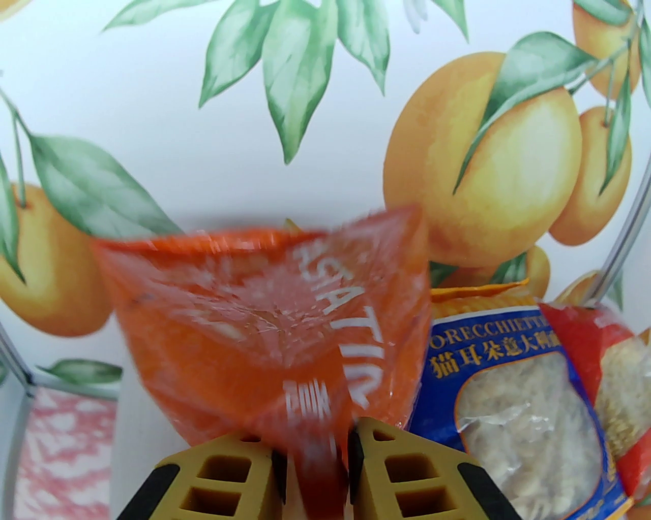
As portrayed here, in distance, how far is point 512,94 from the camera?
30.3 cm

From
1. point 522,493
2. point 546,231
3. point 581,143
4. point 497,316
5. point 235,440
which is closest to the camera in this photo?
point 235,440

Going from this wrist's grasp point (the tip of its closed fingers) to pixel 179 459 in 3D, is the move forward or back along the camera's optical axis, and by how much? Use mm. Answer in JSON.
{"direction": "back", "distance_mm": 29}

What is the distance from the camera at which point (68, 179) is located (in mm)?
299

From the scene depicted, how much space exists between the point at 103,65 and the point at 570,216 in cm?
64.4

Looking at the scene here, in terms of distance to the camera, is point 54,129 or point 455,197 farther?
point 455,197

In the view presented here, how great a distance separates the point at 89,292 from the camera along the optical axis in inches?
15.53

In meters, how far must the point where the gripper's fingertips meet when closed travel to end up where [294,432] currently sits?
0.011

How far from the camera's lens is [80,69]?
9.09 inches

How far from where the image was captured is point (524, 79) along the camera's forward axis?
0.954ft

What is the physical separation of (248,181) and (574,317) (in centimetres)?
34.7

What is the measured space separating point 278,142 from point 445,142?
0.177 m

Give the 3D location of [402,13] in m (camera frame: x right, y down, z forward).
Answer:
(0.082, -0.234, 0.249)

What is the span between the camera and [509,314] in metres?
0.231

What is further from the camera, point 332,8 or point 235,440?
point 332,8

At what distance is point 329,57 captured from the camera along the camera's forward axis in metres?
0.273

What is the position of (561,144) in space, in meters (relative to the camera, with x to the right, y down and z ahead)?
(0.329, -0.157, 0.344)

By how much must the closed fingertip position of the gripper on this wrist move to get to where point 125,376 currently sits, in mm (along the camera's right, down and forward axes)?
(-124, 32, 104)

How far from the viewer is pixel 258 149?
1.055 ft

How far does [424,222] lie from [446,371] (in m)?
0.239

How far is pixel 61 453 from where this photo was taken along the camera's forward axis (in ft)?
1.239

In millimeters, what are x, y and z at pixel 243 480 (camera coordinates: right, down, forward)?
(-18, 55, 71)

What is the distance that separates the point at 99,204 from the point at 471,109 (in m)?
0.424

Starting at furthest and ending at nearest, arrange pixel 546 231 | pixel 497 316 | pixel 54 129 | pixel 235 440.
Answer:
1. pixel 546 231
2. pixel 54 129
3. pixel 497 316
4. pixel 235 440

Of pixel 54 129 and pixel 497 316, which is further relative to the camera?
pixel 54 129

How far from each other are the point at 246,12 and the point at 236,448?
1.035ft

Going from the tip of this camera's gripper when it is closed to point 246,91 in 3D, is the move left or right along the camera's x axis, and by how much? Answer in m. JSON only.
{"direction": "left", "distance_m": 0.059}
